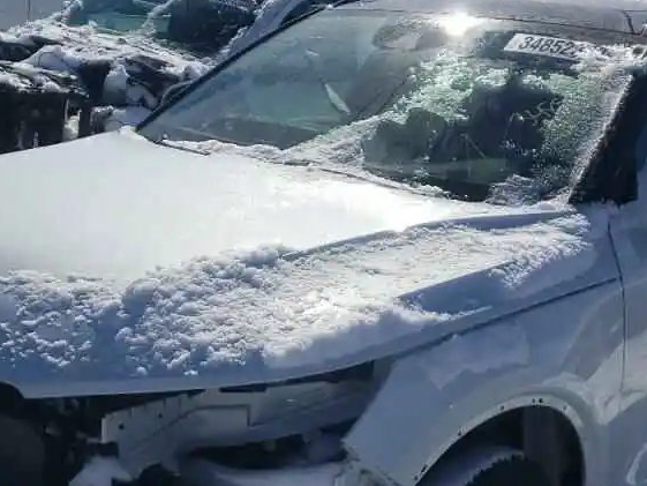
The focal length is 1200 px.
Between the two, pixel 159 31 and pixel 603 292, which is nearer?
pixel 603 292

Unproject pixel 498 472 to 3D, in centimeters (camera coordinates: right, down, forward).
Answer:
(40, 53, 273)

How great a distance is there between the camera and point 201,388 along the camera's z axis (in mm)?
2321

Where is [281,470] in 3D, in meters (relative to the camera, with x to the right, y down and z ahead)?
(-0.08, 0.46, 2.42)

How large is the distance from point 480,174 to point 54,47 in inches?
237

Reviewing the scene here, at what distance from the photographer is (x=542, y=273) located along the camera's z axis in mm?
2894

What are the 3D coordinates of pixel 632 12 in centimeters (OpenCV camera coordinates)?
(99, -74, 389)

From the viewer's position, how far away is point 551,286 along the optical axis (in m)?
2.90

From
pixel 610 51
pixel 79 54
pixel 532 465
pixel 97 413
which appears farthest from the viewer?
pixel 79 54

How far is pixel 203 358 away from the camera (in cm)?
233

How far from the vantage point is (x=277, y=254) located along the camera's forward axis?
268cm

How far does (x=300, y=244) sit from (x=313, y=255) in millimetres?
54

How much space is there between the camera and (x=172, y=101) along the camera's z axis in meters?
4.32

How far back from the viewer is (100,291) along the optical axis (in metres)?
2.47

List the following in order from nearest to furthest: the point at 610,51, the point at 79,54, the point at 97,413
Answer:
the point at 97,413
the point at 610,51
the point at 79,54

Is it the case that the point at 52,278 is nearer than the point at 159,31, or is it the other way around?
the point at 52,278

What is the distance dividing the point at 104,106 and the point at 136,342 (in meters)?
6.38

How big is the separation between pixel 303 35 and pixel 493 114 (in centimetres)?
108

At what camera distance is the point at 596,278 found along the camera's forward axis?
3059 mm

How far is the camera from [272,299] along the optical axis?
8.26 feet

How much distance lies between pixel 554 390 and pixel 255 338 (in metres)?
0.88

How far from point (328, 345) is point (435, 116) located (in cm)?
134
